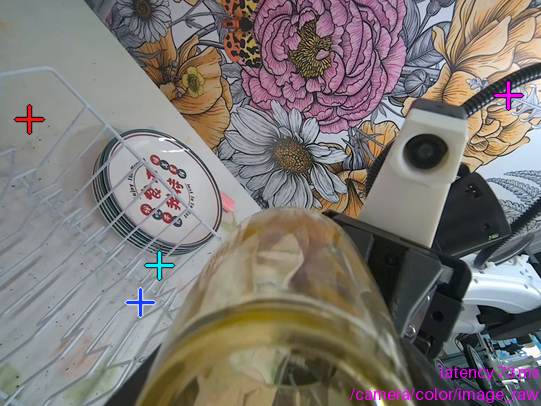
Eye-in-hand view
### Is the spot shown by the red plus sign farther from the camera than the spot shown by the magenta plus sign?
no

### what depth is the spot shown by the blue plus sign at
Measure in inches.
14.9

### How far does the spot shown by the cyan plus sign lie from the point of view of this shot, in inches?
16.6

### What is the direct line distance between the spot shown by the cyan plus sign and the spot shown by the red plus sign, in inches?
9.7

